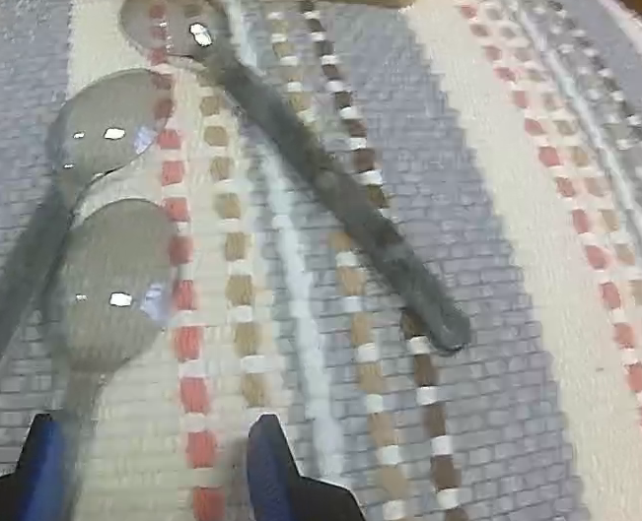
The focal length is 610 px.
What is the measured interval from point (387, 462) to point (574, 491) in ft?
0.17

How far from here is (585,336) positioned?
0.16m

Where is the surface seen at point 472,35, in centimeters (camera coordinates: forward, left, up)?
(22.5, -6.4, 8.7)

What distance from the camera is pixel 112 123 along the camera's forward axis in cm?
17.2

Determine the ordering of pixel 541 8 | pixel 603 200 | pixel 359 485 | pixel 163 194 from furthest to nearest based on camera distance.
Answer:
pixel 541 8 → pixel 603 200 → pixel 163 194 → pixel 359 485

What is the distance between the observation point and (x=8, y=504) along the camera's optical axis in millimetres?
79

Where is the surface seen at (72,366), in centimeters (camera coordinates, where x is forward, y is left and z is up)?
(13.1, 5.7, -2.5)

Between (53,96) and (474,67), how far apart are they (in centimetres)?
14.9

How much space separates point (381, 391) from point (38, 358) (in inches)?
3.23

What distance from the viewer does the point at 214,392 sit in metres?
0.14

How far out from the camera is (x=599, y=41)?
0.804 feet

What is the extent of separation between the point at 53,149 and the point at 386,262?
0.10 m

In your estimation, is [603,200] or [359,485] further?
[603,200]

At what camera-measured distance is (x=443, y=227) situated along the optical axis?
0.564ft

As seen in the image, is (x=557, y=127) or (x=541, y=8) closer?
(x=557, y=127)

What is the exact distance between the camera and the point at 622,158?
0.20m

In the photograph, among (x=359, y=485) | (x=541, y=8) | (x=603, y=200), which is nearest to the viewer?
(x=359, y=485)

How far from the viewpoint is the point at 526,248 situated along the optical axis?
0.571 ft

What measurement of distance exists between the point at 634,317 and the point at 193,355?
0.13m

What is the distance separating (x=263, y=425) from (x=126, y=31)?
0.15 m

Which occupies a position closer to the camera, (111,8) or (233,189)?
(233,189)

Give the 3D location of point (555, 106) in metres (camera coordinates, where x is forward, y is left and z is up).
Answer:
(0.211, -0.090, 0.056)

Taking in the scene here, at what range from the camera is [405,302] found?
0.515 feet
